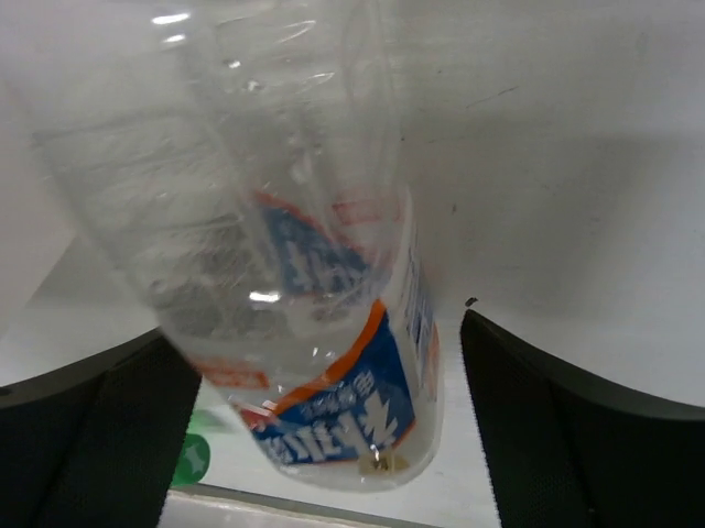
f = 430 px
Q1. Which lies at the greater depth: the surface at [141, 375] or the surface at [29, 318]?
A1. The surface at [29, 318].

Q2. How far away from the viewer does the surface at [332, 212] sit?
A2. 14.0 cm.

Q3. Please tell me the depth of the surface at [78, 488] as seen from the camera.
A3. 8.1 cm.

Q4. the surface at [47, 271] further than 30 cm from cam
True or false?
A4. False.

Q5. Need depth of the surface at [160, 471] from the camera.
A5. 11.4 cm.

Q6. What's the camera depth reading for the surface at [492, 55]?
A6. 10.1 cm.

